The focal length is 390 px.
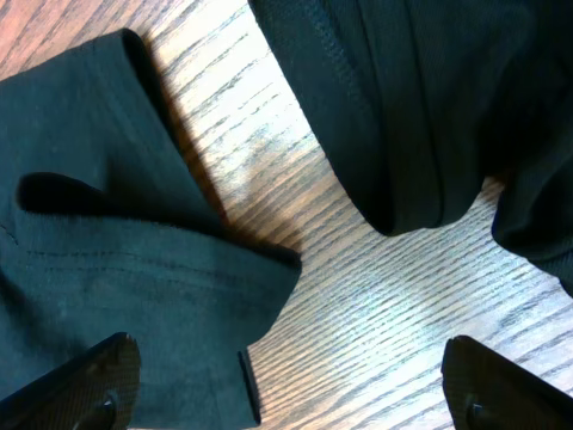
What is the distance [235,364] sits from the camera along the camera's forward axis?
0.176 meters

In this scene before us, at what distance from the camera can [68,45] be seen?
5.79 inches

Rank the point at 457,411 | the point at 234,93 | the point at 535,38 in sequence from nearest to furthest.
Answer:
the point at 457,411, the point at 535,38, the point at 234,93

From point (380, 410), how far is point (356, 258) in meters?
0.077

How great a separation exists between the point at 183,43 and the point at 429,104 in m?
0.089

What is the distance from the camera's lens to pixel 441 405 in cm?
17.0

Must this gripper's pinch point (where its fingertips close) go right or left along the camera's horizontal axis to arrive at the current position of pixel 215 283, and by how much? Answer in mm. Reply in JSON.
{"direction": "left", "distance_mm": 28}

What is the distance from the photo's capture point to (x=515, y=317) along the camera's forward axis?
15.1 centimetres

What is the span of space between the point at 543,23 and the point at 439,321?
0.110 metres

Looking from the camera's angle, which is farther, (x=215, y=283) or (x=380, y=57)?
(x=215, y=283)

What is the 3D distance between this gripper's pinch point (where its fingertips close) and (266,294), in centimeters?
6.0

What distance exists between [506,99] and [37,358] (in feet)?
0.647

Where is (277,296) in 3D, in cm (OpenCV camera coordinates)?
(-0.4, 3.3, 15.5)

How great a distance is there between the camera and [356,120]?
13.1 centimetres

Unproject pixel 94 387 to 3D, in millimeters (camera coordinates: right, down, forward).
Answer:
(-37, 33, 75)

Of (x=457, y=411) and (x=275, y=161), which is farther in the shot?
(x=275, y=161)

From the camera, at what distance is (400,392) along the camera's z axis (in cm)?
17.2

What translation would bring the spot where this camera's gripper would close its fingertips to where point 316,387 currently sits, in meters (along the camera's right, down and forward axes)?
(0.013, 0.045, 0.084)

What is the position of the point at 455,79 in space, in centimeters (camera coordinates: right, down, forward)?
(5.3, -4.3, 12.0)

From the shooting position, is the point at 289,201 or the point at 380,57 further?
the point at 289,201

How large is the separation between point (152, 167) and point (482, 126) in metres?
0.118

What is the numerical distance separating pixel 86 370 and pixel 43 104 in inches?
4.94

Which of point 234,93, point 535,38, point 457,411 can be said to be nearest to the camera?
point 457,411

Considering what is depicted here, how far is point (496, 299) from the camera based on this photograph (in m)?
0.150

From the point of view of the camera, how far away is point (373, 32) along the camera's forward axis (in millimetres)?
125

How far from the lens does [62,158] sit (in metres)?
0.162

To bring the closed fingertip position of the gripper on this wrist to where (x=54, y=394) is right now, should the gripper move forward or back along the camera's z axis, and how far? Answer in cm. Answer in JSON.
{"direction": "back", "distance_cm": 3.1}
